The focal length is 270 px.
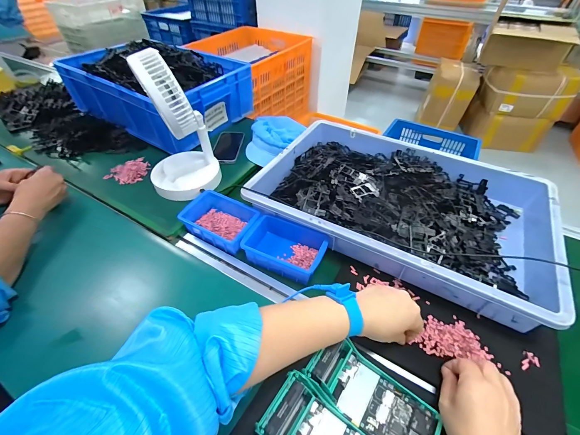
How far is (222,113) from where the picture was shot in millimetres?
803

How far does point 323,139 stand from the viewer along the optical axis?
2.425 feet

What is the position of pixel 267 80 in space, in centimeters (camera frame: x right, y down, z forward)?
(-9.9, -59.6, 119.4)

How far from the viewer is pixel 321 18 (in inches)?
57.18

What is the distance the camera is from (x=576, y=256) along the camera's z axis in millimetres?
643

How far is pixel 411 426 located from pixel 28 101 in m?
1.196

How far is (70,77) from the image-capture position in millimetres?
728

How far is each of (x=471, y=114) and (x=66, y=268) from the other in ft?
7.797

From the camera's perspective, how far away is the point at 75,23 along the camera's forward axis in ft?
5.284

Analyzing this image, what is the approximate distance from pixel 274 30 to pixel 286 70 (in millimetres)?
275

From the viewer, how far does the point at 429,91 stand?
1998mm

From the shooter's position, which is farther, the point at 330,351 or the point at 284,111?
the point at 284,111

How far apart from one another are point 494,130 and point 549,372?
206.4 cm

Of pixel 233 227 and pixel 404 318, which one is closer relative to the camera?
pixel 404 318

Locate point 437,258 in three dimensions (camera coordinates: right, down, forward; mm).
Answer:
(256, 71, 476)

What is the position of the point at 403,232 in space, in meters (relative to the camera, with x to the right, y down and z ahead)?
(0.205, 0.027, 0.495)

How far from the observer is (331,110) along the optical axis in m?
1.939

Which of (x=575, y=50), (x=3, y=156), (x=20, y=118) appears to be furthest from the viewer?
(x=575, y=50)

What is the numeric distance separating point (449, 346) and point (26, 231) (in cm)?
76.3

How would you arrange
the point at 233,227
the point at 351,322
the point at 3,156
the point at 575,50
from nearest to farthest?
the point at 351,322 < the point at 233,227 < the point at 3,156 < the point at 575,50

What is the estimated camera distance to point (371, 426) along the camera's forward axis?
13.22 inches

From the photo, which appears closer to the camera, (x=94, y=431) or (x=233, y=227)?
(x=94, y=431)

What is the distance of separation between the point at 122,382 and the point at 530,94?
2.341m
